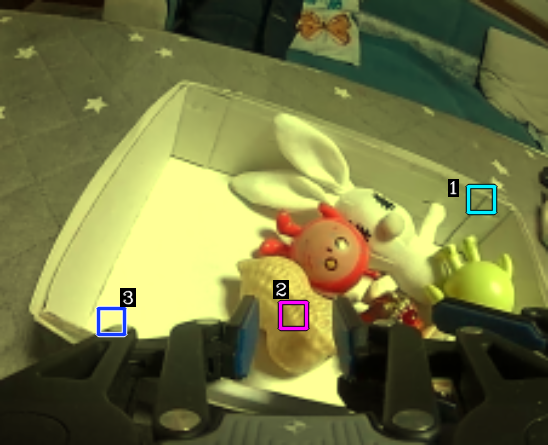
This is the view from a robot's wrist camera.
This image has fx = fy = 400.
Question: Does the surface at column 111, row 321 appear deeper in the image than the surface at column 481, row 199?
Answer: No

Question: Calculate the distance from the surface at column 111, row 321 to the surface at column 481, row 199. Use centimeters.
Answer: 28

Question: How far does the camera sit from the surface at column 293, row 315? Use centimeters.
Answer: 20

